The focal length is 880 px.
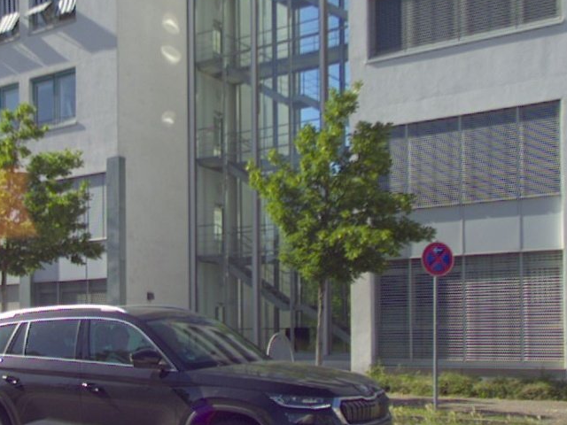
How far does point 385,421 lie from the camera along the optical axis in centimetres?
737

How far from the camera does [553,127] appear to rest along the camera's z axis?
2639cm

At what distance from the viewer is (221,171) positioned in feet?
107

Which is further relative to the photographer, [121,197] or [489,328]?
[121,197]

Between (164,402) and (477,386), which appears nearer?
(164,402)

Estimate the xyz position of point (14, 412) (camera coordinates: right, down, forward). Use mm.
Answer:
(-2601, 1886, 8237)

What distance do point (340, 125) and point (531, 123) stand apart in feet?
23.7

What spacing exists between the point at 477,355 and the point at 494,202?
12.3ft

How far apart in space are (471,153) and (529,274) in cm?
480

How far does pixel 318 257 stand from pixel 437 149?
5366 mm

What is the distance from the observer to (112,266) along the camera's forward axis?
94.7ft

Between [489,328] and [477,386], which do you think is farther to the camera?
[489,328]

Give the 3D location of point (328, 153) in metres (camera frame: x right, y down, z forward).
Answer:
(0.91, -1.24, 20.79)

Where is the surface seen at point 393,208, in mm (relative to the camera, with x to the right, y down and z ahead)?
(2245, -48, 20136)

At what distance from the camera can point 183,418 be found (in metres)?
7.14

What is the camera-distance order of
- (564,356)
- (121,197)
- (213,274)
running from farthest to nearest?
1. (213,274)
2. (121,197)
3. (564,356)

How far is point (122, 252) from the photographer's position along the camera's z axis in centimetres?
2892

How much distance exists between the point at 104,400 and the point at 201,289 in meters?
25.7

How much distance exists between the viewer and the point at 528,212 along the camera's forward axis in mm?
23511

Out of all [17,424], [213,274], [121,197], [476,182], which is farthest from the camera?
[213,274]

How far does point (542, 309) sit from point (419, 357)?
10.3ft

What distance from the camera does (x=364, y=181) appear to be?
21.3 m

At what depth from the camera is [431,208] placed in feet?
80.5
